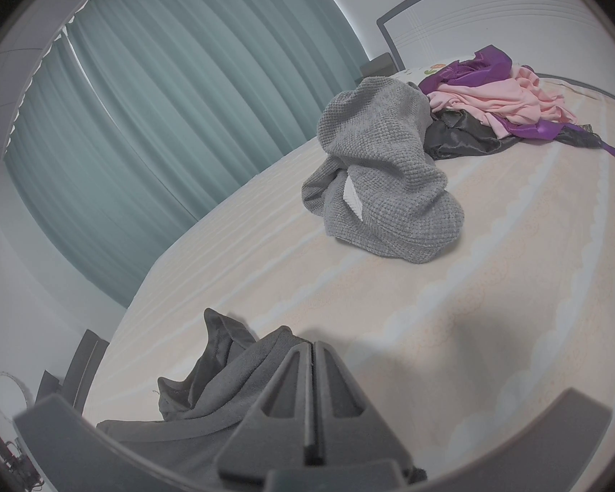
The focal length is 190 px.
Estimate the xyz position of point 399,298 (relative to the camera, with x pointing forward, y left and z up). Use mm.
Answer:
(121, -65, -37)

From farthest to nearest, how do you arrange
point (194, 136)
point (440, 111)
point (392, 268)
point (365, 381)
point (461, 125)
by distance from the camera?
point (194, 136)
point (440, 111)
point (461, 125)
point (392, 268)
point (365, 381)

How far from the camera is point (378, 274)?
5.70 inches

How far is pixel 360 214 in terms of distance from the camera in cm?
16.2

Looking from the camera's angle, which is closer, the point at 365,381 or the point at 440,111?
the point at 365,381

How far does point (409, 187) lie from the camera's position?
118 millimetres

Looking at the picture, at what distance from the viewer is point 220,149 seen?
1117 mm

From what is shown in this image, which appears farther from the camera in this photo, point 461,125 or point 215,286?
point 215,286

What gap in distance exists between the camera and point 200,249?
519mm

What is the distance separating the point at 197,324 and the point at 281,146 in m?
1.257

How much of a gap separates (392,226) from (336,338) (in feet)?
0.288

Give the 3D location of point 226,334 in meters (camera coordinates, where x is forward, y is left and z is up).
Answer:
(0.161, 0.079, -0.085)

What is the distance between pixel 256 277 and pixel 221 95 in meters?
1.319

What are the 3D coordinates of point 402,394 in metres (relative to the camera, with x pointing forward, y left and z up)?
(0.079, -0.052, -0.081)

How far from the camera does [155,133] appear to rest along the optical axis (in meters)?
0.939

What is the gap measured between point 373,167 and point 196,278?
0.388 metres

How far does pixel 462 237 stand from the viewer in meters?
0.123

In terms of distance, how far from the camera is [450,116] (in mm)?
190

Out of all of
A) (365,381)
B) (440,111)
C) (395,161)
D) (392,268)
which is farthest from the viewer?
(440,111)

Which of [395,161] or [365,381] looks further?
[395,161]

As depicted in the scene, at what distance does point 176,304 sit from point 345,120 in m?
0.435

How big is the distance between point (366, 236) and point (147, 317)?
585mm

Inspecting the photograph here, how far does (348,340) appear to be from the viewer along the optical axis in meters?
0.119
